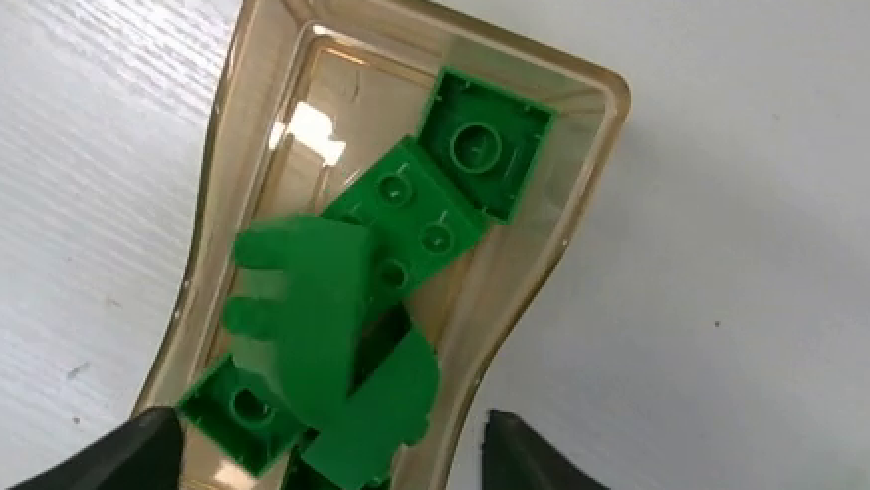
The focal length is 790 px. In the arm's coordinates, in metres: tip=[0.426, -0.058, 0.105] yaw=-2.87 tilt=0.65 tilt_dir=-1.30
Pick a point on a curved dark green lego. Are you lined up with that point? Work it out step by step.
Curved dark green lego: pixel (295, 315)
Where the gripper would land if lowered vertically: (322, 377)
Gap right in the picture ≈ -0.006 m
Gap up in the picture ≈ 0.015 m
Picture right, in the arm's axes = (cos(yaw), sin(yaw)) = (cos(-2.87), sin(-2.87)) = (-0.963, -0.268)
Picture up, in the arm's axes = (-sin(yaw), cos(yaw)) = (0.268, -0.963)
Move = gap right · picture right + gap up · picture up = -0.006 · (-0.963, -0.268) + 0.015 · (0.268, -0.963) = (0.010, -0.013) m
Target = tip + move = (0.426, -0.058) + (0.010, -0.013) = (0.436, -0.071) m
Distance to move = √(0.010² + (-0.013)²) = 0.016 m
Lined up (within 0.02 m)? 0.016 < 0.02, so yes
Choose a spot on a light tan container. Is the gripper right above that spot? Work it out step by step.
Light tan container: pixel (335, 56)
Where the gripper would land if lowered vertically: (322, 377)
Gap right in the picture ≈ 0.002 m
Gap up in the picture ≈ 0.078 m
Picture right, in the arm's axes = (cos(yaw), sin(yaw)) = (cos(-2.87), sin(-2.87)) = (-0.963, -0.268)
Picture up, in the arm's axes = (-sin(yaw), cos(yaw)) = (0.268, -0.963)
Move = gap right · picture right + gap up · picture up = 0.002 · (-0.963, -0.268) + 0.078 · (0.268, -0.963) = (0.019, -0.076) m
Target = tip + move = (0.426, -0.058) + (0.019, -0.076) = (0.445, -0.134) m
Distance to move = √(0.019² + (-0.076)²) = 0.078 m
Lined up (within 0.02 m)? 0.078 ≥ 0.02, so no
